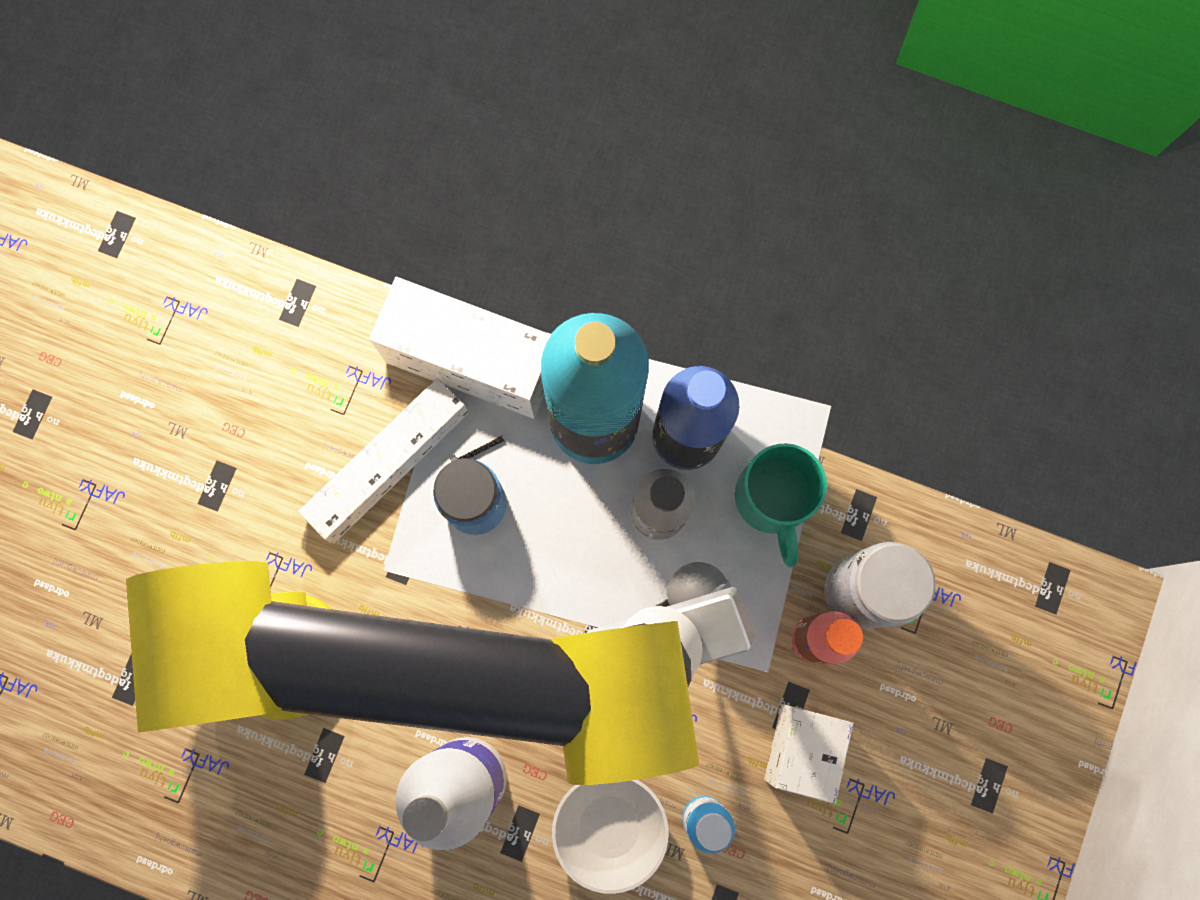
The distance from the camera to the jar @ x=881, y=585 is 106.0 centimeters.
The Euclidean distance from the bottle @ x=694, y=417 to the jar @ x=881, y=585 measures 21.6 centimeters.
The distance between the lens and the bottle @ x=694, y=417 is 104.2 centimeters.
Measured from the camera, the farther of the box @ x=384, y=462 and the spot at x=717, y=27 is the spot at x=717, y=27.
Seen from the camera, the spot at x=778, y=284 lies at a depth of 217.4 centimeters.
From the look of it, the spot at x=1196, y=317 is 216.9 centimeters from the camera.
The spot at x=34, y=764 appears at a camera distance of 117.1 centimeters.
